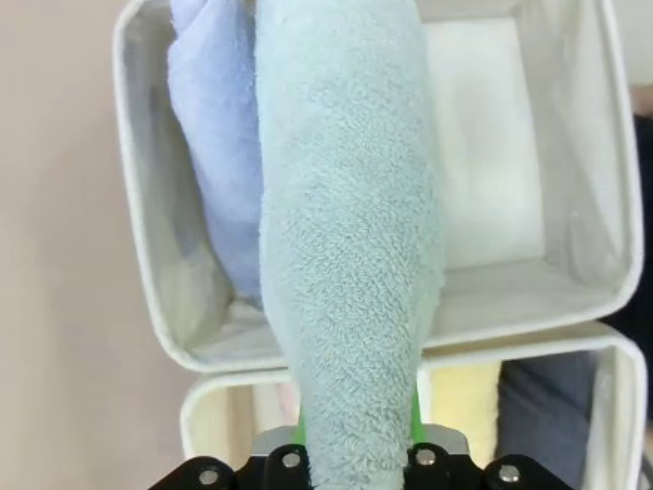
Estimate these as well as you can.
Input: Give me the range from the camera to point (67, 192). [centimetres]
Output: about 42.5 centimetres
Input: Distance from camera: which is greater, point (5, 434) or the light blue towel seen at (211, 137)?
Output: point (5, 434)
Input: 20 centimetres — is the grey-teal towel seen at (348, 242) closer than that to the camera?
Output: yes
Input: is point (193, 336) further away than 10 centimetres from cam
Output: yes
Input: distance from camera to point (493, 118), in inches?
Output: about 15.7 inches
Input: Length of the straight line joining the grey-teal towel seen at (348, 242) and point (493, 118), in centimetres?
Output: about 31.9 centimetres
